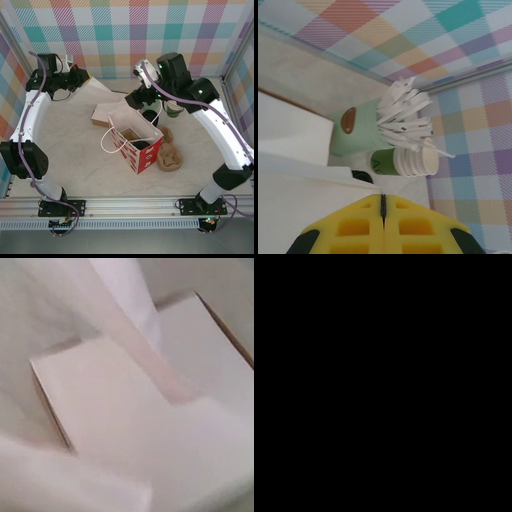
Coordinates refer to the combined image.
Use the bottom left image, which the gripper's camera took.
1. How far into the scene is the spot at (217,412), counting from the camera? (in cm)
The depth is 48.5 cm.
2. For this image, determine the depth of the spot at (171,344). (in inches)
I'd estimate 20.4 in.
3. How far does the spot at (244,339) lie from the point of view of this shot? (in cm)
It's about 60.2 cm away.
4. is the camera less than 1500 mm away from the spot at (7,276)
Yes.
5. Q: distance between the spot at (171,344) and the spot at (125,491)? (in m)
Around 0.279 m, point to point.
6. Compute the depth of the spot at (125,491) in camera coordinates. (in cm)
About 26.1 cm.
